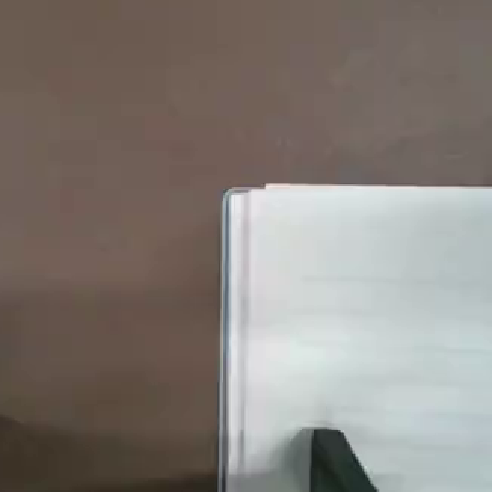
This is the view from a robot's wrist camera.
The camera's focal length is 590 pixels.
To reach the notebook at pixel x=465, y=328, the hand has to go right.
